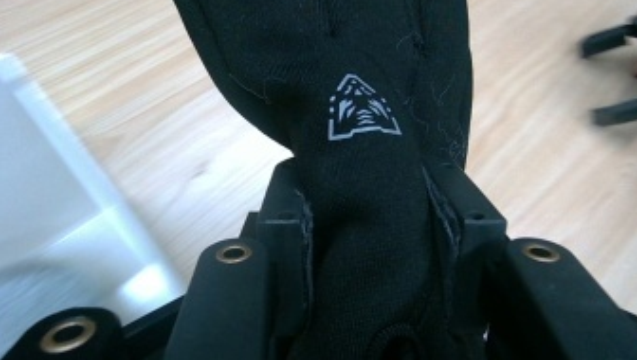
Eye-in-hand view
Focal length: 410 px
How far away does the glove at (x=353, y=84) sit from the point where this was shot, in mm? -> About 103 mm
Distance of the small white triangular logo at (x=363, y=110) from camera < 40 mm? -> Nope
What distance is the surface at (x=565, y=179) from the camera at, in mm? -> About 351 mm
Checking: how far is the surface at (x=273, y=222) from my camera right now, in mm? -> About 82 mm
